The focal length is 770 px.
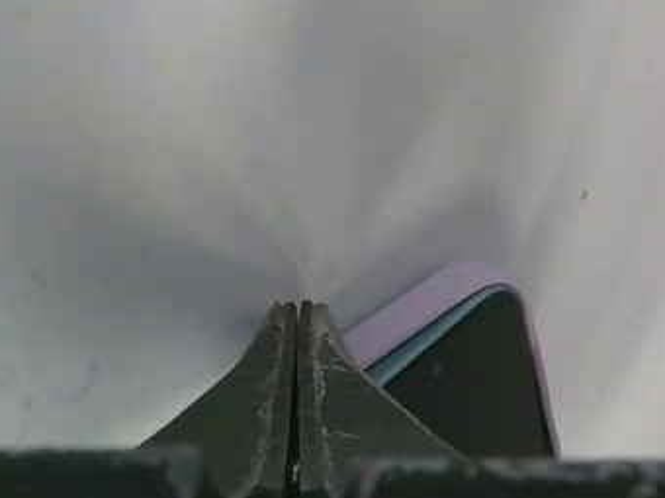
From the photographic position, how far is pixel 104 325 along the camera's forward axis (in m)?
0.131

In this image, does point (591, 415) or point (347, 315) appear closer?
point (347, 315)

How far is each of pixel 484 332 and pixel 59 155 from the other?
0.102 metres

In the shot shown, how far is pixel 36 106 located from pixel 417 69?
0.076 meters

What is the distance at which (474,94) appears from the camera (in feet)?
0.548

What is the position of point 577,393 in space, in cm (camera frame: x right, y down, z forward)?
(7.0, 4.1, 22.5)

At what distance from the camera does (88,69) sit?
117 mm

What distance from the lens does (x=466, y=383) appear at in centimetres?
17.7

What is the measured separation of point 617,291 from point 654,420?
6.1 centimetres

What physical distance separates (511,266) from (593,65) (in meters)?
0.052

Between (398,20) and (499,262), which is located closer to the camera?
(398,20)

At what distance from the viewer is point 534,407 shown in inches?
7.88

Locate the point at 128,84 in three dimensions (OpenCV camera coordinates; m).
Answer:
(-0.033, -0.026, 0.121)

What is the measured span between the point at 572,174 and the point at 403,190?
5.6 cm

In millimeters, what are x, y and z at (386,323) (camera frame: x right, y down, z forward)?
(11, 15, 166)

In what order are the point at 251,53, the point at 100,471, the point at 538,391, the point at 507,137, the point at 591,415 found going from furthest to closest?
the point at 591,415
the point at 538,391
the point at 507,137
the point at 251,53
the point at 100,471

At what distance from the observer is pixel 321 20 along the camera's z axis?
0.139 meters

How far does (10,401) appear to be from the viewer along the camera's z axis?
0.124m

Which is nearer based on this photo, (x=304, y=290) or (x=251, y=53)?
(x=251, y=53)

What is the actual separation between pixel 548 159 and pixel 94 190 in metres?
0.112

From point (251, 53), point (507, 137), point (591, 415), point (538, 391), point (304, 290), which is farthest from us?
point (591, 415)

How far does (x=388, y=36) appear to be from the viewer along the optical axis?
0.149m

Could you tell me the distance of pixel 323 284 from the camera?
0.515 feet
